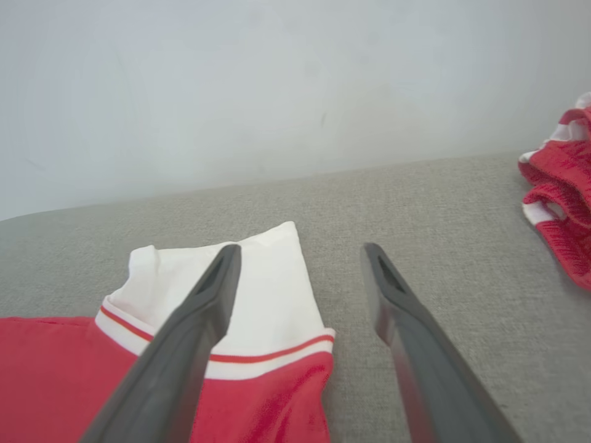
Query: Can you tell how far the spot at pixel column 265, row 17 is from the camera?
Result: 0.352 meters.
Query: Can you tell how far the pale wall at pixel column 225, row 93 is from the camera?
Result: 0.419 meters.
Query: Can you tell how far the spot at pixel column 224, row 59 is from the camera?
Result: 0.391 meters.
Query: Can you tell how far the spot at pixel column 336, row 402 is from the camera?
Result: 0.135 meters.
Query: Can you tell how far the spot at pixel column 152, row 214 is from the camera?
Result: 0.302 meters.
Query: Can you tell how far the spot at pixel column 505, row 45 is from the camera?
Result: 0.324 meters.
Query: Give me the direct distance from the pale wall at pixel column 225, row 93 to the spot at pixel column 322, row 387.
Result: 0.394 meters.
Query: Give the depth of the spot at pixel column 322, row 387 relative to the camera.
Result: 0.135 meters.
